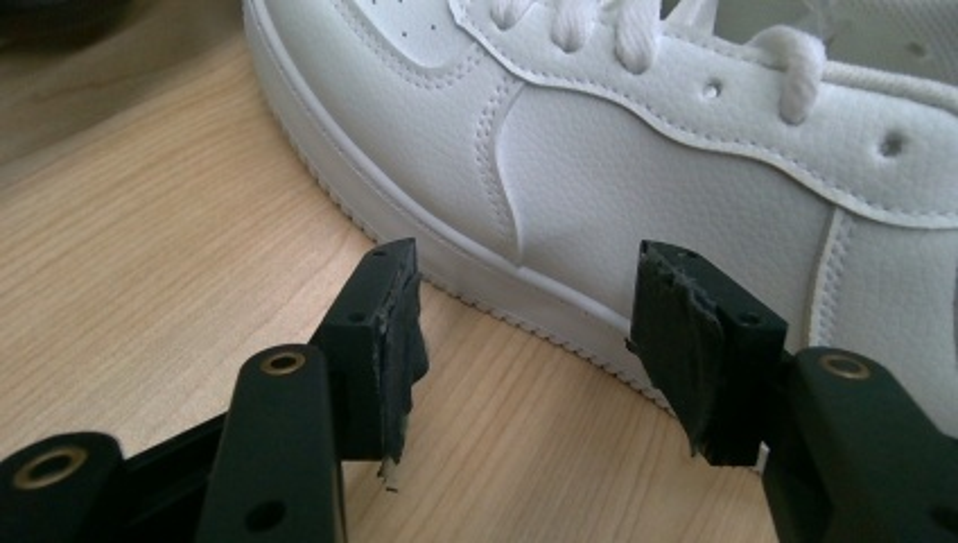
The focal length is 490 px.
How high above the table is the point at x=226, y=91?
Approx. 0.0 inches.
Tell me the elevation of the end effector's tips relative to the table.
Approx. 1.8 inches.
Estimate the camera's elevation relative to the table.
Approx. 5.7 inches.
